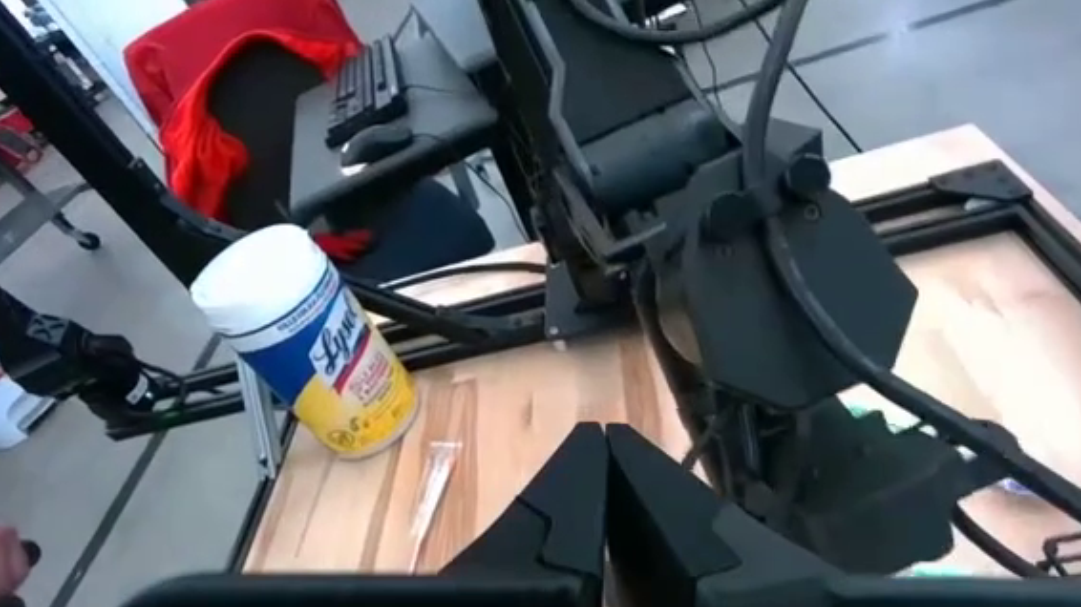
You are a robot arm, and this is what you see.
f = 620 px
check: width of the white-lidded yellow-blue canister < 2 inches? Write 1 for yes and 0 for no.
0

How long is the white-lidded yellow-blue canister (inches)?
Around 9.0 inches long.

